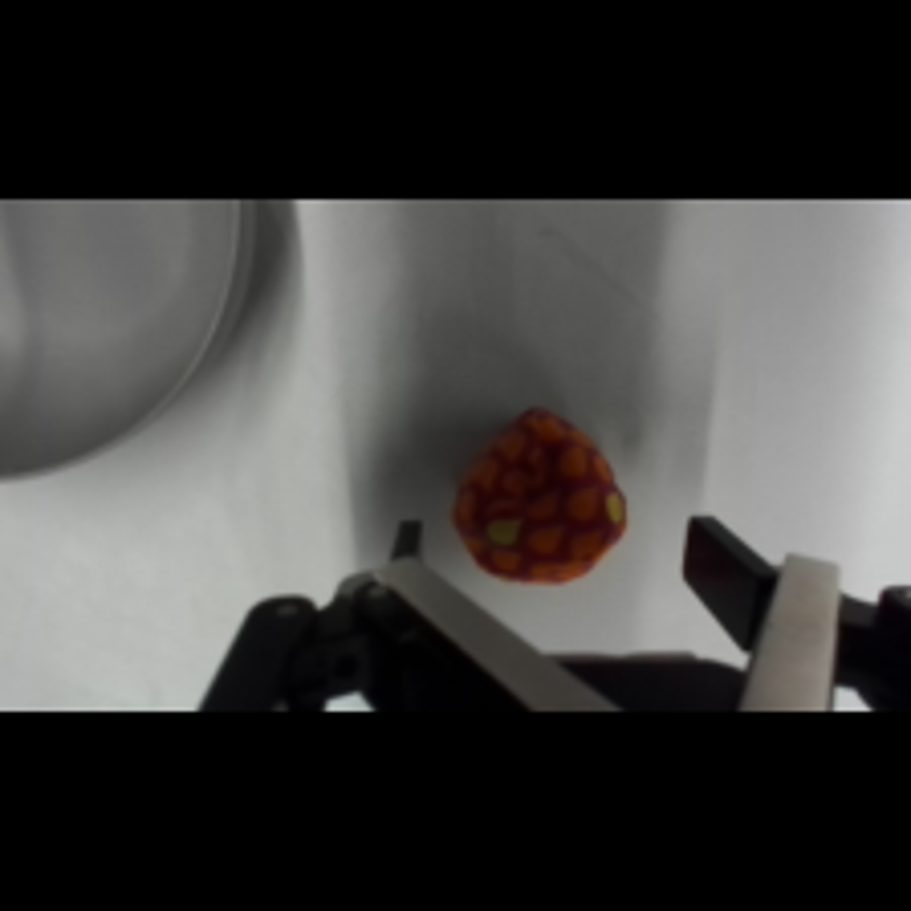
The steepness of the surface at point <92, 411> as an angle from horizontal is 65 deg.
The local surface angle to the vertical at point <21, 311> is 85 deg.
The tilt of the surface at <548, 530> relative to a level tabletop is 8 deg.
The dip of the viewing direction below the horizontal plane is 76 deg.
